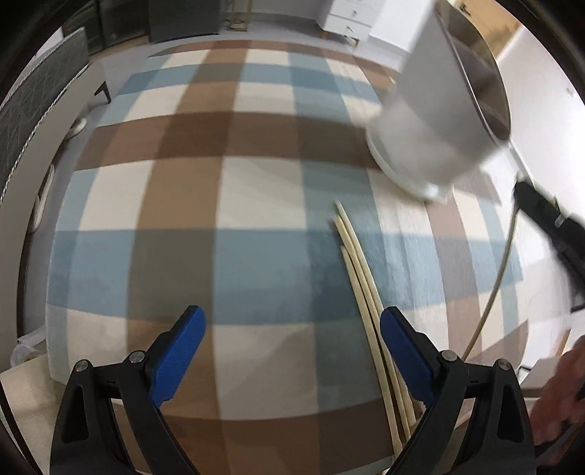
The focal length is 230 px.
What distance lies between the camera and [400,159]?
0.16 meters

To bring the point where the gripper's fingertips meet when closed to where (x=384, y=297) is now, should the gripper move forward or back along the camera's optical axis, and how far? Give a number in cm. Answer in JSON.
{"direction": "forward", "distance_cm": 2.2}

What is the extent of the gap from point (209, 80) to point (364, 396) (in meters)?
0.34

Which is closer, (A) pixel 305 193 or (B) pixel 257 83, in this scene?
(A) pixel 305 193

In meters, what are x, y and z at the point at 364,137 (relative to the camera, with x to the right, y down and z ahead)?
(0.076, -0.116, 0.206)

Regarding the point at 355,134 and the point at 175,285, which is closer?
the point at 175,285

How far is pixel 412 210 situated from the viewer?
0.610 ft

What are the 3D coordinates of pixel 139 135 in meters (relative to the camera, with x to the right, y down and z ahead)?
(-0.144, -0.108, 0.158)

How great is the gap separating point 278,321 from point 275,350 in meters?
0.02

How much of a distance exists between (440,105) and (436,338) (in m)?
0.18

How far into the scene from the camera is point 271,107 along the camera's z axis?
0.641 feet

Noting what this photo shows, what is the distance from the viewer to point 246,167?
0.17m

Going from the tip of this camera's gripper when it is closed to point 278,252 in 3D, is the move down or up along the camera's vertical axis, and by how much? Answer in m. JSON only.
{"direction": "up", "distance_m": 0.033}

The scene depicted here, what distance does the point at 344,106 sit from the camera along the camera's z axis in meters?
0.22

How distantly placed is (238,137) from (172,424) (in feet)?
0.74

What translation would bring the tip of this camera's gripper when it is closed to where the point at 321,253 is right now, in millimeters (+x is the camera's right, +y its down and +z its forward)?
(20, -32, 24)

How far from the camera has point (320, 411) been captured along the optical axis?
119 mm

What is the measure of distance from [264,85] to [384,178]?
0.558 ft

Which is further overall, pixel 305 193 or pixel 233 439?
pixel 305 193

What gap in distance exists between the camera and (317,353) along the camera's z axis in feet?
0.43

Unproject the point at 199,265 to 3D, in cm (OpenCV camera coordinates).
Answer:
(-5.9, 1.1, 13.6)

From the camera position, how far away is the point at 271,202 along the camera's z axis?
15.9 cm

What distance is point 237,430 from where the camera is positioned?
0.10 m

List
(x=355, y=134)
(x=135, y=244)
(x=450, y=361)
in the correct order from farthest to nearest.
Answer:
(x=355, y=134) > (x=135, y=244) > (x=450, y=361)

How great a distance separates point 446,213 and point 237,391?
25.0 cm

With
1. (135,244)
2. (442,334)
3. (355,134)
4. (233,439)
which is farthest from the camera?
(355,134)

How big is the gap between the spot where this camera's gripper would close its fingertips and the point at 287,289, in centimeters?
1.5
